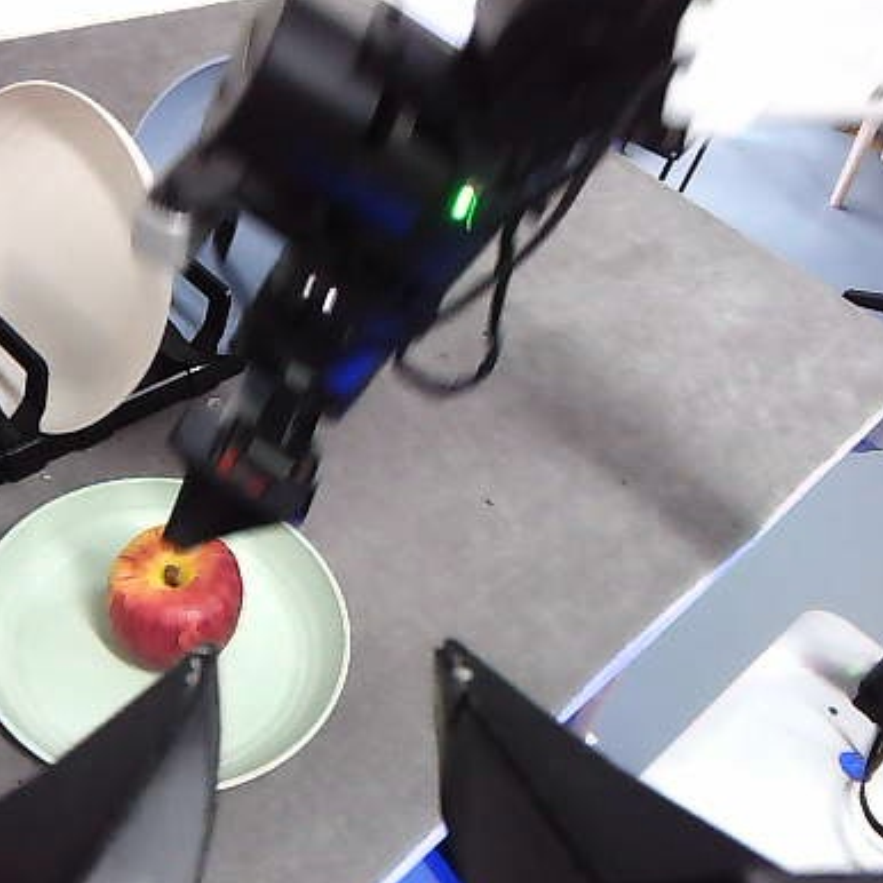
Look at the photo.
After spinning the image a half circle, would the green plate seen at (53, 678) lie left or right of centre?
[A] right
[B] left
[A]
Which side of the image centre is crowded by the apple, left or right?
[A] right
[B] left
[B]
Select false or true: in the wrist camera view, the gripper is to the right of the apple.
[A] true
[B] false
[A]
